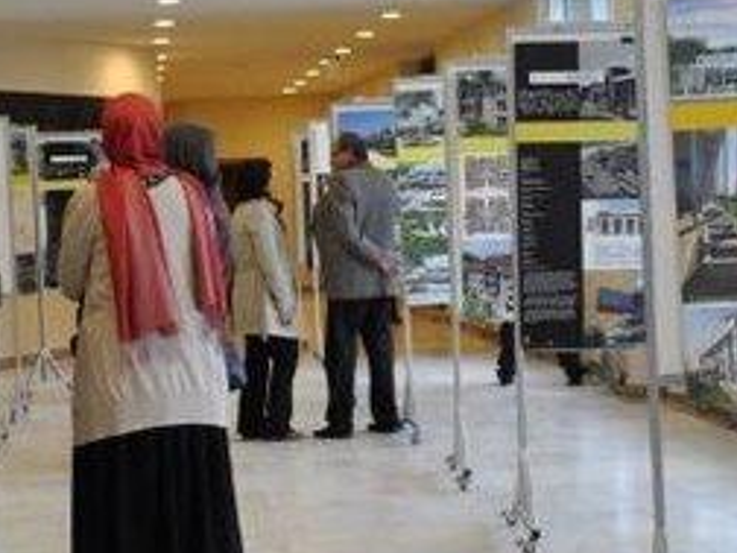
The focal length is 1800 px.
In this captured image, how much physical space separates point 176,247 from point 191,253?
6 cm

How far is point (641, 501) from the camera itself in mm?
7627

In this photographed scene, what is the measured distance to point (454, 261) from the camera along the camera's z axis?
849cm

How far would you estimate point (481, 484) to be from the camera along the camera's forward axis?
27.4ft

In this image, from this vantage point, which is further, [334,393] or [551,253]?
[334,393]

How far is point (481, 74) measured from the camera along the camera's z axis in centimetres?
849

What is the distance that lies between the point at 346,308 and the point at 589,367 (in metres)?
2.65

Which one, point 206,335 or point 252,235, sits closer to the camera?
point 206,335

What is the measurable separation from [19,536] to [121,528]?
88.9 inches

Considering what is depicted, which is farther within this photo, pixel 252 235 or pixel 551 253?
pixel 252 235

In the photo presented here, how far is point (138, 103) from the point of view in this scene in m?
5.37

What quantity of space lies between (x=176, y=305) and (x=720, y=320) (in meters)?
1.58

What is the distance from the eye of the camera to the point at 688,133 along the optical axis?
4991 mm

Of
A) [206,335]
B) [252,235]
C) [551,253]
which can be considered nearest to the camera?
[206,335]

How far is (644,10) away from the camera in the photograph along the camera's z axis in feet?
16.2

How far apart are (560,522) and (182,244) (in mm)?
2566

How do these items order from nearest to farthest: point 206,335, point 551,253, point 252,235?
point 206,335, point 551,253, point 252,235

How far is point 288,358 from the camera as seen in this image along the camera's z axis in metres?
10.1

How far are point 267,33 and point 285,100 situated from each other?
46.0 ft

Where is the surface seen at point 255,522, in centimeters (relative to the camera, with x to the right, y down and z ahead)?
(-47, 102, 755)

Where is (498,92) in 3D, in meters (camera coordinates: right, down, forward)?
(0.62, -0.88, 8.56)

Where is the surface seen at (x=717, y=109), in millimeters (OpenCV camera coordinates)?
(974, -465, 4982)

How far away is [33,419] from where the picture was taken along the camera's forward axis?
11676mm
